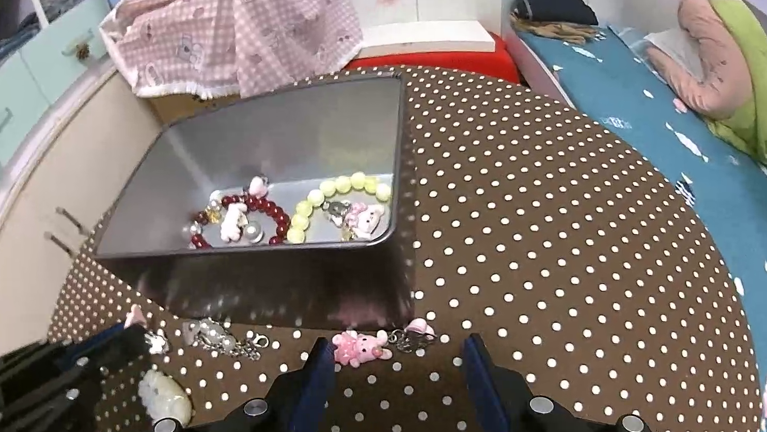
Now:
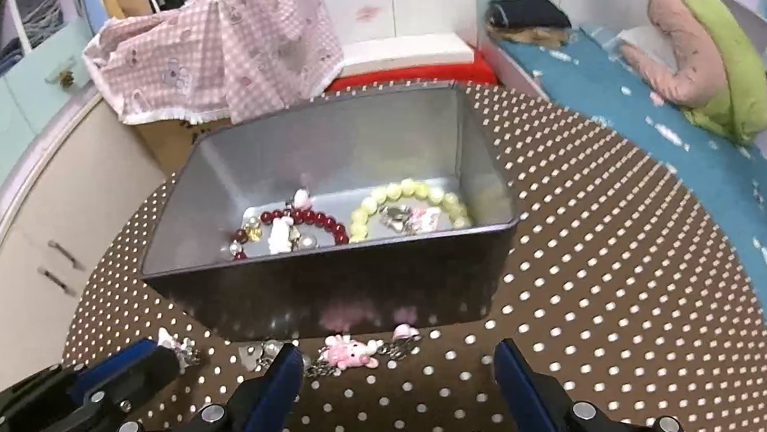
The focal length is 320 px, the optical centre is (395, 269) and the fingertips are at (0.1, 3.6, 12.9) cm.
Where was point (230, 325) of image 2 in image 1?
[179, 304]
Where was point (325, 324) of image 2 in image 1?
[256, 313]
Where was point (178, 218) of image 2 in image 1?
[138, 202]
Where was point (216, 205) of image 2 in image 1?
[181, 188]
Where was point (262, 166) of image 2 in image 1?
[228, 152]
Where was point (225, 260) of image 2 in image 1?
[182, 243]
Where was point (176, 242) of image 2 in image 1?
[134, 224]
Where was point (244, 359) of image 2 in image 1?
[185, 333]
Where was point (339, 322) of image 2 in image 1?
[269, 312]
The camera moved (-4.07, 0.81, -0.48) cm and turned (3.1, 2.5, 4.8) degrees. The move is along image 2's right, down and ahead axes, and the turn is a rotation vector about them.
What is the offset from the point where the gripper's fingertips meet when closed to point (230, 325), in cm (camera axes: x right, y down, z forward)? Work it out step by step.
Same point in image 1: (179, 304)
Lens distortion: too large to triangulate
Depth ≈ 13.5 cm
Right of the camera ≈ -7.8 cm
Down from the camera ≈ 2.7 cm
Offset = (right, down, depth) − fingertips = (-7.8, 2.7, 13.5) − (0.1, 3.6, 12.9) = (-7.9, -0.9, 0.6) cm
Would the fingertips close on that exact spot? no
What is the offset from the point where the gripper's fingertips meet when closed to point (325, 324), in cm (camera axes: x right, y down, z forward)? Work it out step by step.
Same point in image 1: (256, 313)
Lens distortion: too large to triangulate
Depth ≈ 13.8 cm
Right of the camera = (x − centre x) × depth / focal length = (325 − 395) × 13.8 / 320 = -3.0 cm
Down from the camera = (y − centre y) × depth / focal length = (324 − 269) × 13.8 / 320 = 2.4 cm
Offset = (right, down, depth) − fingertips = (-3.0, 2.4, 13.8) − (0.1, 3.6, 12.9) = (-3.1, -1.2, 0.9) cm
Would the fingertips close on that exact spot? maybe
